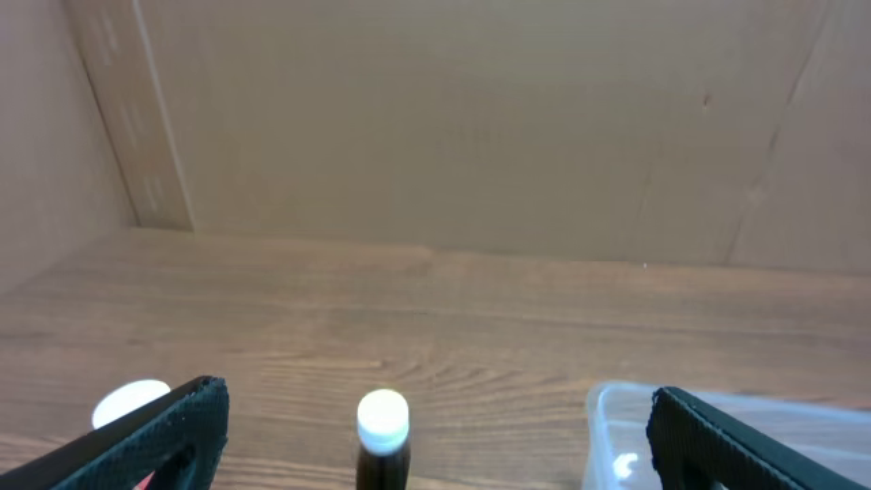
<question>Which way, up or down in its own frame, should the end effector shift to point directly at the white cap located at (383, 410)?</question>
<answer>Move down.</answer>
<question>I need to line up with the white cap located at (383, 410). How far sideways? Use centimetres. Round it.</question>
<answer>3 centimetres left, more or less.</answer>
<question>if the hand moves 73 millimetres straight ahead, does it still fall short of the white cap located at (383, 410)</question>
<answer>Yes</answer>
